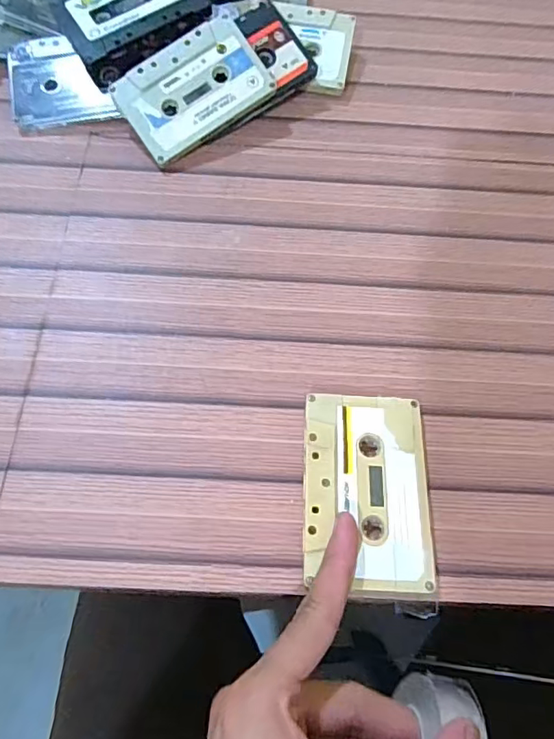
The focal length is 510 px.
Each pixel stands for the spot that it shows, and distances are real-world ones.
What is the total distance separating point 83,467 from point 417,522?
176 mm

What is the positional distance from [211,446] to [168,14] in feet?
1.016

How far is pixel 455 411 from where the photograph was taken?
297mm

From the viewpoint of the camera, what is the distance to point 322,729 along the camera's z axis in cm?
21.7

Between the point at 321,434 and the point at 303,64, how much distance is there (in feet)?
0.904

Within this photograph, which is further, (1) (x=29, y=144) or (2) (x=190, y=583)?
(1) (x=29, y=144)

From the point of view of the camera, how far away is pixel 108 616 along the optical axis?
1.392 ft

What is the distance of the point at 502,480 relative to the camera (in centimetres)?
28.0

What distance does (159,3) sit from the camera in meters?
0.368

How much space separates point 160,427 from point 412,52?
0.366m

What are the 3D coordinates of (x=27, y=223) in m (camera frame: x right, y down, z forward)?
(-0.166, -0.097, 0.341)

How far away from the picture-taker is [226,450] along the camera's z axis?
0.281 meters

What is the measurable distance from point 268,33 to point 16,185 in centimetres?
21.2

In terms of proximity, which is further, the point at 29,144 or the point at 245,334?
the point at 29,144

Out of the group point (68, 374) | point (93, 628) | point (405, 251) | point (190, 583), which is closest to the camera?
point (190, 583)

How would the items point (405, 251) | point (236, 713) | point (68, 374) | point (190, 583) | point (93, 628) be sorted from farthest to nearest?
point (93, 628), point (405, 251), point (68, 374), point (190, 583), point (236, 713)

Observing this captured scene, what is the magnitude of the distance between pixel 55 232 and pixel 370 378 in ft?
0.740

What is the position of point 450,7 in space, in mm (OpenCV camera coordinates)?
(148, -310, 439)

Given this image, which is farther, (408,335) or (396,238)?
(396,238)

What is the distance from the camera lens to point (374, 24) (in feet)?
1.409

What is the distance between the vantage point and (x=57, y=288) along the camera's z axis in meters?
0.323

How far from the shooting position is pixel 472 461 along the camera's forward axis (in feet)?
0.935

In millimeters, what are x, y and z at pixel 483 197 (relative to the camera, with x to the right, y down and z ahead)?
(147, -122, 365)
